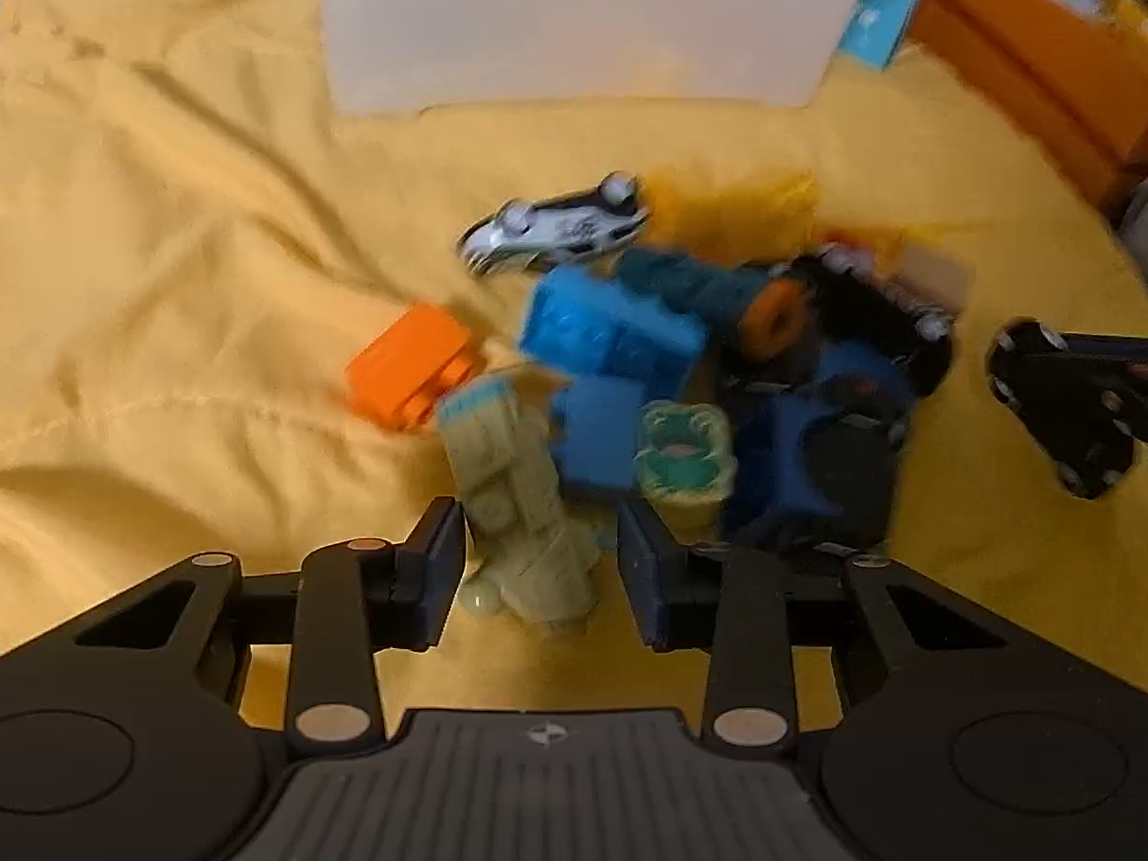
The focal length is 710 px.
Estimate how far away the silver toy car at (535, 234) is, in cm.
23.8
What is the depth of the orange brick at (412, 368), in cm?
19.4
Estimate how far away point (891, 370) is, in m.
0.207
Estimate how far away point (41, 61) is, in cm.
25.8
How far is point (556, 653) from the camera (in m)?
0.156
